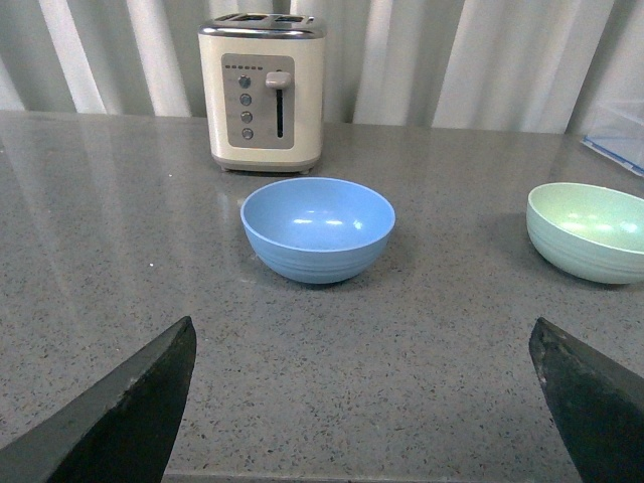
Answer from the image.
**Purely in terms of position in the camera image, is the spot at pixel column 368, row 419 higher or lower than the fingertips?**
lower

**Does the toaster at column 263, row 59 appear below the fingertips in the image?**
no

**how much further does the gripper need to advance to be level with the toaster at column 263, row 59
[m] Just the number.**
0.434

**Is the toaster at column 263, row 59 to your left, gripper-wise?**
yes

